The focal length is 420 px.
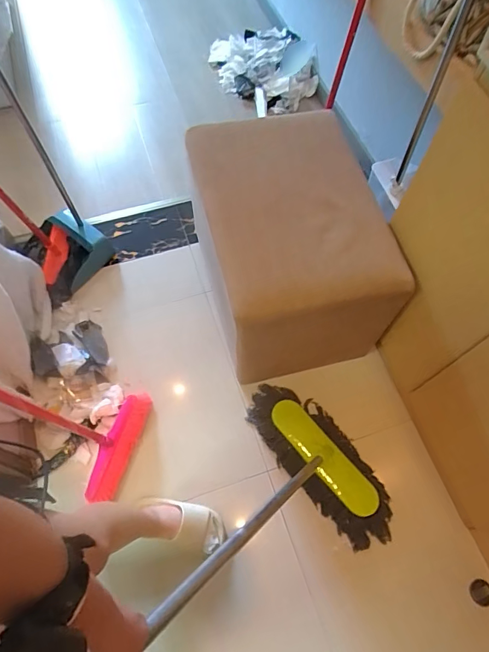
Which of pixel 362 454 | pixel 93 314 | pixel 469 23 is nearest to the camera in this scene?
pixel 469 23

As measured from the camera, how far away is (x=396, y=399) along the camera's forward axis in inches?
51.30

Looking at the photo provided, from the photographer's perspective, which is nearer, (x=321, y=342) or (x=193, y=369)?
(x=321, y=342)

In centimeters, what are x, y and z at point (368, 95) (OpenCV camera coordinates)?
(42.6, -78.7, 143.7)

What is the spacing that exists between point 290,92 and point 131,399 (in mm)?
1517

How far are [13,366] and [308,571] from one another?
3.153 ft

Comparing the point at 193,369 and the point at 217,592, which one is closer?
the point at 217,592

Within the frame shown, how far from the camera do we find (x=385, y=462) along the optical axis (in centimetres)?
122.2

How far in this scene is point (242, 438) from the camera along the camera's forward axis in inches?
47.94

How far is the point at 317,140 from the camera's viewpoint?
112.5 cm

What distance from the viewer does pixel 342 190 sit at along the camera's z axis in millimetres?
1001

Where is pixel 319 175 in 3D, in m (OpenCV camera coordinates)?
(0.186, -0.371, 1.038)

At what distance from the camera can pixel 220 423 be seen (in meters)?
1.24

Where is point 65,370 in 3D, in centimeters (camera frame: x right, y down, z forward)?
(-51.7, 12.9, 121.3)

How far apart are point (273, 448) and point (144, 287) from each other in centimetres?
68.2

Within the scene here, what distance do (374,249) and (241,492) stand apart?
734 millimetres

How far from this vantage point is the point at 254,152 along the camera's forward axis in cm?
116.6

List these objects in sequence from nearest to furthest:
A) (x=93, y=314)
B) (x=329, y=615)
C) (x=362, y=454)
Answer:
(x=329, y=615), (x=362, y=454), (x=93, y=314)

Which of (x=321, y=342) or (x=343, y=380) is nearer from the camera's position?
(x=321, y=342)

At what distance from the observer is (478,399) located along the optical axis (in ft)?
2.92

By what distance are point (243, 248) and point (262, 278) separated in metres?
0.10

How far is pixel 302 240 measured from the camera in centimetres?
100.6

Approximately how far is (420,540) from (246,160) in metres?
1.14
